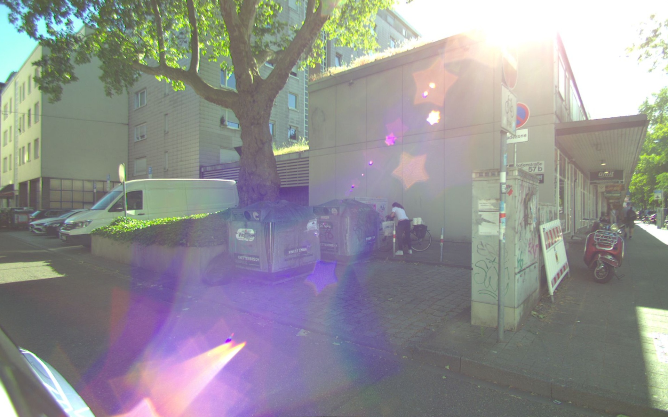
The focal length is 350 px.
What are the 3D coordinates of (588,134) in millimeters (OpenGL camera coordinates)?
(7761, 2114, -10366)

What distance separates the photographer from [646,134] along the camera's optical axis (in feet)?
33.9

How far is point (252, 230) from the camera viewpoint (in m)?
6.89

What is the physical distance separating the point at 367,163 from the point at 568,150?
24.6 feet

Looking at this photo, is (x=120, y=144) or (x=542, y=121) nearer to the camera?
(x=542, y=121)

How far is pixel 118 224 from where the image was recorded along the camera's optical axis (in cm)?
1106

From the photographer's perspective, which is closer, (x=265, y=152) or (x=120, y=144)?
(x=265, y=152)

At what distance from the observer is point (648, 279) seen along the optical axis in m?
6.31

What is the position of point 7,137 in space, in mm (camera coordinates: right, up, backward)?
(-32589, 6908, -35250)

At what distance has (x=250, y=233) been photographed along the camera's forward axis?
6.91 m

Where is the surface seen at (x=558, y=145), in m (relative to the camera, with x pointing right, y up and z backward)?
(6.80, 1.79, -10.28)

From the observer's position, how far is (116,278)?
808 cm

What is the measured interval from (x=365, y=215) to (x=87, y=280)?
6.53m

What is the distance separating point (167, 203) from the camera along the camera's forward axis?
45.8ft

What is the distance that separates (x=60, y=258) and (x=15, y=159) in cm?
3096

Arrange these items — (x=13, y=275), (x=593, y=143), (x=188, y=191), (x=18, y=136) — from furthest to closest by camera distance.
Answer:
1. (x=18, y=136)
2. (x=188, y=191)
3. (x=593, y=143)
4. (x=13, y=275)

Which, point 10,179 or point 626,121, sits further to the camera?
point 10,179

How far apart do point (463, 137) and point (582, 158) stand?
22.8 ft

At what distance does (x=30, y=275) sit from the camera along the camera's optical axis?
829 cm

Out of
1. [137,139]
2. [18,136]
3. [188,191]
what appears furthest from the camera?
[18,136]

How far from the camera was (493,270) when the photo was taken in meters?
7.75

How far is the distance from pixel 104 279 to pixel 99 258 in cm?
350

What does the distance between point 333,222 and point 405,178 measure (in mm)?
5628
